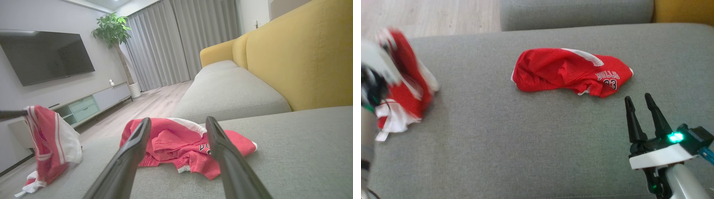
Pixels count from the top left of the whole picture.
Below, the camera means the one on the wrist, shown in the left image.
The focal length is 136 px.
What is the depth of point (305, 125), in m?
0.314
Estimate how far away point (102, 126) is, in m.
2.067
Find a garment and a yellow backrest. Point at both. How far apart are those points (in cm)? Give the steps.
Garment: at (46, 143), depth ≈ 37.8 cm
Yellow backrest: at (303, 55), depth ≈ 45.6 cm
Difference across the image ≈ 87.0 cm
Depth difference = 45.6 - 37.8 = 7.8 cm
Distance = √(difference across the image² + depth difference²) = √(87.0² + 7.8²) = 87.3 cm
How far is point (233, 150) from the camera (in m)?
0.078
